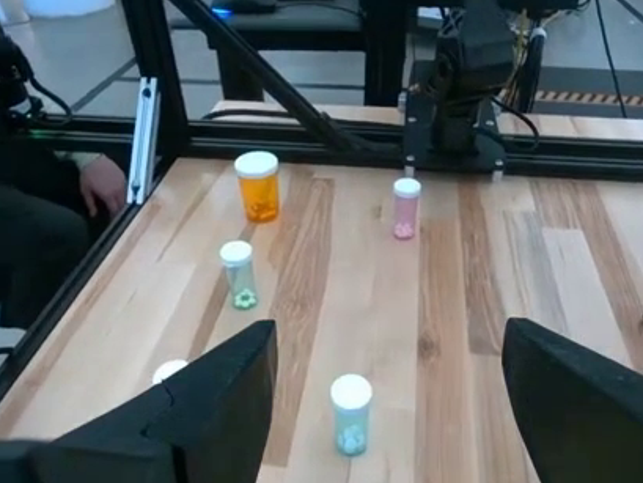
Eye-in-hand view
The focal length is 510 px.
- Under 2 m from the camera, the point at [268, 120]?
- Yep
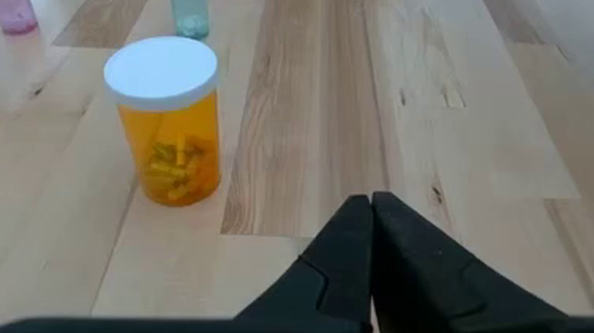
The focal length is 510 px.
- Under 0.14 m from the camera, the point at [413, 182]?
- Nope
